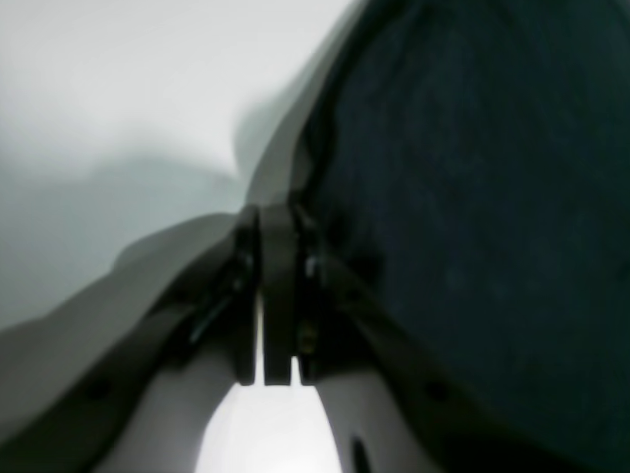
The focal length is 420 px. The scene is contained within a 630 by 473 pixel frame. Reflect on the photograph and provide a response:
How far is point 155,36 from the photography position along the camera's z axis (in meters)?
0.120

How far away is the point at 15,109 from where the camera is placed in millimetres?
100

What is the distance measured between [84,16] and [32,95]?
28 mm

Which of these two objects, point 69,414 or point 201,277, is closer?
point 69,414

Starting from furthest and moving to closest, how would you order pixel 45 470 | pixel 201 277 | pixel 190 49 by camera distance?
1. pixel 190 49
2. pixel 201 277
3. pixel 45 470

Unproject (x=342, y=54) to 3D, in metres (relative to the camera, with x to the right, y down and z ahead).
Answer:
(0.009, -0.064, 0.150)

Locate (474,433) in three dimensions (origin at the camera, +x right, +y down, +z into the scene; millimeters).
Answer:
(21, 26, 58)

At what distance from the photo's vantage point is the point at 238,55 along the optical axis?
0.133m

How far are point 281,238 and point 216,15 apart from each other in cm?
8.0

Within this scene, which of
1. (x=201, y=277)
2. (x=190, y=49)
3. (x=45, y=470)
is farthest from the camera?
(x=190, y=49)

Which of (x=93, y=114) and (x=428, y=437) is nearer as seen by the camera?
(x=428, y=437)

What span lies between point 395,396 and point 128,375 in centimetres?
4.0

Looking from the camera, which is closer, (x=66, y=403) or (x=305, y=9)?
(x=66, y=403)

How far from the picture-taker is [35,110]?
0.335ft

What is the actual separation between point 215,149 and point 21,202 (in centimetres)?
5.5

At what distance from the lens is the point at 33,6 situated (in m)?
0.103

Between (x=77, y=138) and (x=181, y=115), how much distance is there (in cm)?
3.0

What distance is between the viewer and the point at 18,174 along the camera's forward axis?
0.324 ft

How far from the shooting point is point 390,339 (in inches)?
2.96

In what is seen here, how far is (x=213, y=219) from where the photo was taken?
0.125 m

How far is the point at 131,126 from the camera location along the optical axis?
114mm

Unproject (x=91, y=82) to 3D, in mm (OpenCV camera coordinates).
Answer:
(-62, -43, 110)

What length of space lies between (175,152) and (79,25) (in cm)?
4.3
